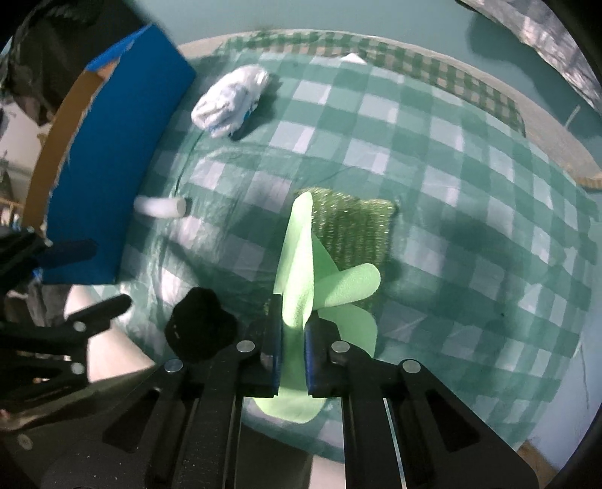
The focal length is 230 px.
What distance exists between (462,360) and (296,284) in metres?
0.170

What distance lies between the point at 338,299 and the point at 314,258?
0.106ft

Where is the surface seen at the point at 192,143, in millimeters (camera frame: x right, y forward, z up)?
(-107, 220, 108)

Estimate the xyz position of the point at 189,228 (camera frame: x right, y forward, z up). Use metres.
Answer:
(-0.097, 0.206, 0.014)

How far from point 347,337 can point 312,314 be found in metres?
0.035

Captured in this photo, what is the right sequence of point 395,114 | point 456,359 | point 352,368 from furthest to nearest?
1. point 395,114
2. point 456,359
3. point 352,368

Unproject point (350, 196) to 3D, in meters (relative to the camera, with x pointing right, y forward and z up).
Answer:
(0.045, 0.169, 0.035)

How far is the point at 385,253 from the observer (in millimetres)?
157

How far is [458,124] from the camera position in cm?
16.1

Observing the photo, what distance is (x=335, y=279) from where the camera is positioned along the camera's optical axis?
0.109 m

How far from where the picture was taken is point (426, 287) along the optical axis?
0.512ft

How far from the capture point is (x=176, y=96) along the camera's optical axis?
0.747ft

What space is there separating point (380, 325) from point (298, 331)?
9.5 centimetres

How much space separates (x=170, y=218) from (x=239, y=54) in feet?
0.767

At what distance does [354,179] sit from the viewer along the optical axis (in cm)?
17.9

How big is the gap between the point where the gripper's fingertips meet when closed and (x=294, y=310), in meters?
0.032

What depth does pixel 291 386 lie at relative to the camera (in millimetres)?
97

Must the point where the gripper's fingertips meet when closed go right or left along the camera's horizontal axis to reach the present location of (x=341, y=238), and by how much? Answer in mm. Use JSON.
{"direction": "right", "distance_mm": 34}

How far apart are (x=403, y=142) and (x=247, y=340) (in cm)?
19.3

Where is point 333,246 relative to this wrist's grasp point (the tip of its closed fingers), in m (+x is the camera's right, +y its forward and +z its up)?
(0.029, 0.033, 0.034)

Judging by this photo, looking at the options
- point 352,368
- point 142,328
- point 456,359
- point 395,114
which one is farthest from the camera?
point 142,328

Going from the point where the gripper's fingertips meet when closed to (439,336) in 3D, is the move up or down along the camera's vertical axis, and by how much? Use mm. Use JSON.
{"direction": "down", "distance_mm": 39}

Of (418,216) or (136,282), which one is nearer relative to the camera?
(418,216)

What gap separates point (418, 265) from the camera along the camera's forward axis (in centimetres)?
16.0

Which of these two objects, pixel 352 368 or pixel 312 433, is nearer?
pixel 352 368

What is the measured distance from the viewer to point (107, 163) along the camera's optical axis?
0.173 metres

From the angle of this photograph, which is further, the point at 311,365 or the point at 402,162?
the point at 402,162
